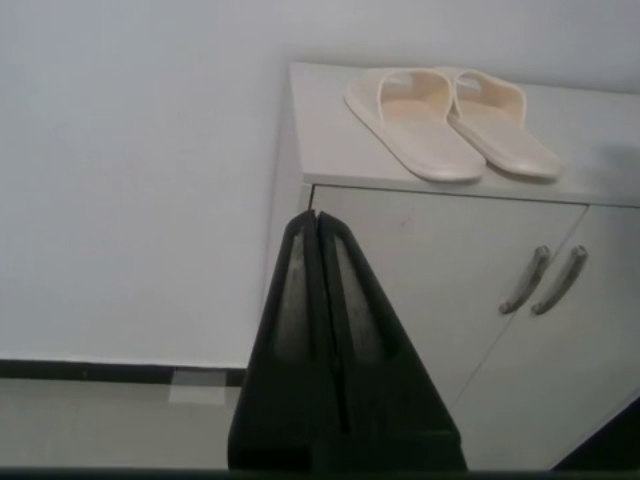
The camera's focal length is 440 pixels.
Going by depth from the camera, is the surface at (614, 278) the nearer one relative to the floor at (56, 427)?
Yes
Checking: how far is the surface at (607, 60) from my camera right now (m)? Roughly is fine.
0.57
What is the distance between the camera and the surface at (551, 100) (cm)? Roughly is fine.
51
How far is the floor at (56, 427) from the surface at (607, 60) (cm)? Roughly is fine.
104
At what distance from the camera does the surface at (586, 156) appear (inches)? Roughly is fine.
16
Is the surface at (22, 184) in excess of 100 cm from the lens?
No
